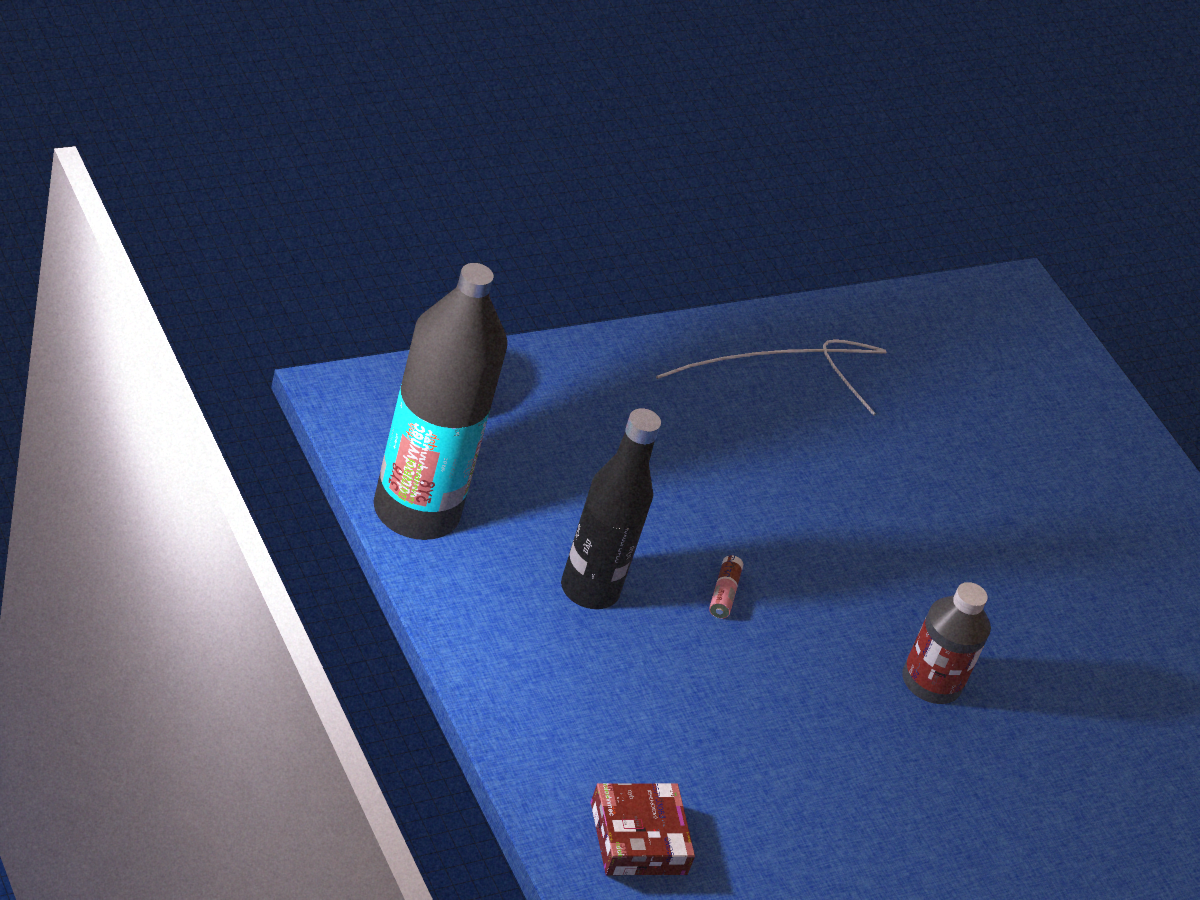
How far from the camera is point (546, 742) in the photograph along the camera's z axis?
2621 mm

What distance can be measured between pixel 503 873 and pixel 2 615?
2.255 ft

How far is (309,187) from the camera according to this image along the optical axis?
4118mm

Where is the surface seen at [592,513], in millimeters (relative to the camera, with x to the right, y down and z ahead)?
(-7, 60, 2680)

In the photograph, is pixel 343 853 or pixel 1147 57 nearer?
pixel 343 853

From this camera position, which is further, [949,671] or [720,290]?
[720,290]

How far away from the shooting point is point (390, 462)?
2728 millimetres

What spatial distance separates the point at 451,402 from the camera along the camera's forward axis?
8.662 ft

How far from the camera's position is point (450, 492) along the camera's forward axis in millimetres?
2731

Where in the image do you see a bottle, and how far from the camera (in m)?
(613, 518), 2.668 m

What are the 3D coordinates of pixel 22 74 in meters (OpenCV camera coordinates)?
(-0.848, -0.551, 4.155)

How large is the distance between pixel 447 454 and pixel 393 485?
78 mm

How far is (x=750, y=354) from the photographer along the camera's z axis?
10.075 feet

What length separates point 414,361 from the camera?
103.83 inches

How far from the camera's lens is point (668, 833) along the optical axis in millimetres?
2539

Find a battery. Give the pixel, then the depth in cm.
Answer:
[726, 586], 278.7 cm

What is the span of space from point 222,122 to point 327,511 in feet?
2.588

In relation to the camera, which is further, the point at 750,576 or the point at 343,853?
the point at 750,576

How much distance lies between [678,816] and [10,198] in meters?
1.798
